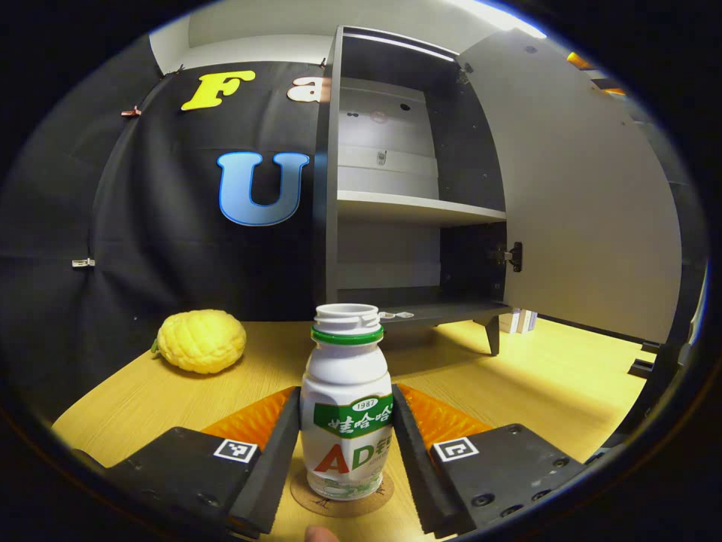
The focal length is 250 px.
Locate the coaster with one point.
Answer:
[341,507]

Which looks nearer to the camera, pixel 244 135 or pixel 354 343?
pixel 354 343

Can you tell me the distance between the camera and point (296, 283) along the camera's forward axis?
2.143ft

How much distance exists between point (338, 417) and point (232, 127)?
81.6 centimetres

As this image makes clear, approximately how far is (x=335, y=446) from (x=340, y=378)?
0.054 meters

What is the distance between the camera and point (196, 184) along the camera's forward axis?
20.87 inches

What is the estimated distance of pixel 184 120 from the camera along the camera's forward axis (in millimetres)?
470

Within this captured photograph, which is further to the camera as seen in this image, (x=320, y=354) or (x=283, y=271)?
(x=283, y=271)

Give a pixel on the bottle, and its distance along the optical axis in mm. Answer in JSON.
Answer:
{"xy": [346, 406], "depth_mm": 104}

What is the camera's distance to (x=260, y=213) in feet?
1.969

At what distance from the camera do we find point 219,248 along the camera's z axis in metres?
0.578

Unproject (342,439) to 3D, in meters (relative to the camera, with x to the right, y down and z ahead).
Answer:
(-0.008, 0.106, 0.103)

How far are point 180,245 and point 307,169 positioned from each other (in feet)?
1.452

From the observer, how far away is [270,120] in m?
0.563

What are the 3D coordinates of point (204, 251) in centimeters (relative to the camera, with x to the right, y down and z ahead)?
(-43.4, -6.5, 56.6)

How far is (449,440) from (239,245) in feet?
2.163

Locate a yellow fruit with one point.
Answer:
(201, 341)

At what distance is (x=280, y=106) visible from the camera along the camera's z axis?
0.564 meters

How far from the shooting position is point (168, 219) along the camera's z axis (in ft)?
1.708
